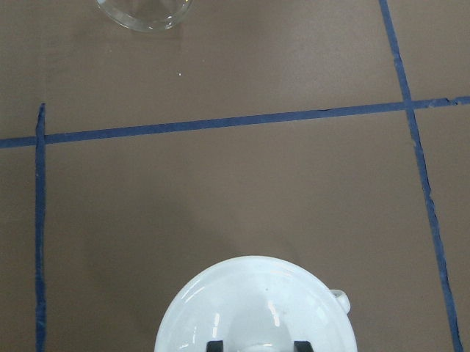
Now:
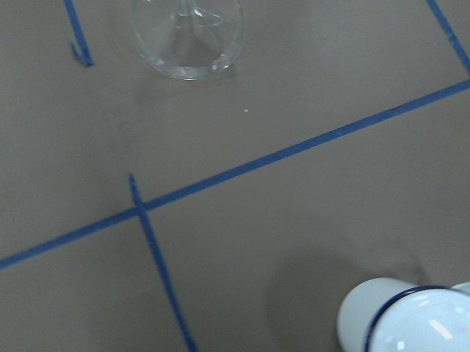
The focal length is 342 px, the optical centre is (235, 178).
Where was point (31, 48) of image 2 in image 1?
out of view
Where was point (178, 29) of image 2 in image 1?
out of view
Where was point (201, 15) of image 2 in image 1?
out of view
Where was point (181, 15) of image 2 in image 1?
out of view
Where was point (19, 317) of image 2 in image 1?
out of view
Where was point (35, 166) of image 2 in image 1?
out of view
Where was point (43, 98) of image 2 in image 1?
out of view
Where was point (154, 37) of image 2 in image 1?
out of view
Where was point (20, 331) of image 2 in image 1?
out of view
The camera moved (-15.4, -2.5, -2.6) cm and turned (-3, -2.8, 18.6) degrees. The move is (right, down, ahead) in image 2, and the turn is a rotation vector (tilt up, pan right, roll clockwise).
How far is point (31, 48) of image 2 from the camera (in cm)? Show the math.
In image 1: out of view, so can't triangulate
Depth by eye ≈ 42.0 cm
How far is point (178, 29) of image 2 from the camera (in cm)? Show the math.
In image 1: out of view, so can't triangulate
Depth by eye ≈ 41.4 cm
